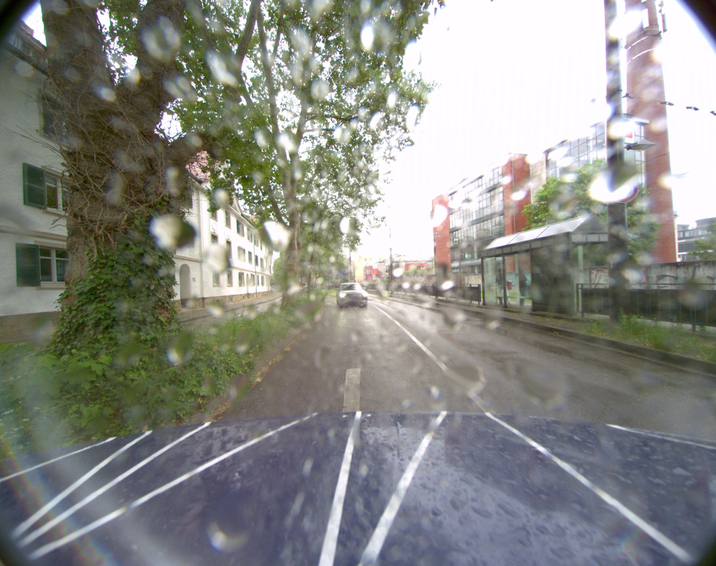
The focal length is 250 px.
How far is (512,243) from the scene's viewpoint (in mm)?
10369

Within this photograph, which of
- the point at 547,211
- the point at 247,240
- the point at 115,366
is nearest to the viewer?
the point at 115,366

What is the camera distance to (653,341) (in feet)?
15.4

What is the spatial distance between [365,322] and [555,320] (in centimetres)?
651

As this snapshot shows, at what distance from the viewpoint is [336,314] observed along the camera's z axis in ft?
44.1

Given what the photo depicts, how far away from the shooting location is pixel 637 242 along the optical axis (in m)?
21.9

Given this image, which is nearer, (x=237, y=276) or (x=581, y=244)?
(x=581, y=244)

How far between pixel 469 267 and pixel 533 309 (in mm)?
35025

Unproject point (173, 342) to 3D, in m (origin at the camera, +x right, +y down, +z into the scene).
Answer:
(-2.63, 0.79, 3.56)

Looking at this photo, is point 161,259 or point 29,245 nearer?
point 161,259

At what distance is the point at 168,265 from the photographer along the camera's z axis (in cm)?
373

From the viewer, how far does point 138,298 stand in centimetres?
304

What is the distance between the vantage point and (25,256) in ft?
29.6

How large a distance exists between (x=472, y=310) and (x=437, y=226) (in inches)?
1632

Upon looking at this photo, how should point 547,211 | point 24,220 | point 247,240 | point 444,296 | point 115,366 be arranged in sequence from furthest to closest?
point 247,240
point 547,211
point 444,296
point 24,220
point 115,366

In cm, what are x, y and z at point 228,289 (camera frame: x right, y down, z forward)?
(-1288, 35, 2465)

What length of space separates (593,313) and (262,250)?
42.1 meters

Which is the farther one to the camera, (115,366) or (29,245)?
(29,245)

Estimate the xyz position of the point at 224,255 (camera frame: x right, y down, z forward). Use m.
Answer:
(-13.01, -2.92, 24.26)

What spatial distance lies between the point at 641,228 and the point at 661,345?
2645 centimetres

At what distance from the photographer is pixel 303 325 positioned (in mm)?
9001

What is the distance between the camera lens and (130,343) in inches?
118

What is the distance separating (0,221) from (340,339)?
1212 centimetres
